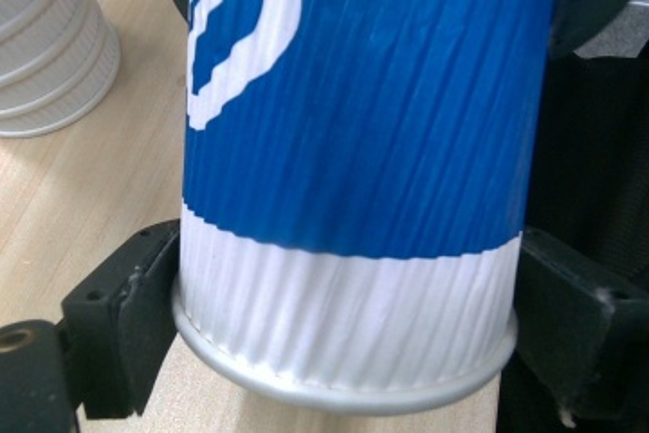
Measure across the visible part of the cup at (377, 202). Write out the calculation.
Physical size ≈ 5.5 cm
Edge pixels: (183, 192), (523, 211)
Size in the image = sqrt((523 - 183)^2 + (211 - 192)^2) = 341 px
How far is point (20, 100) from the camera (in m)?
0.15
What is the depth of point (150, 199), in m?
0.16
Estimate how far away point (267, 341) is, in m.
0.06
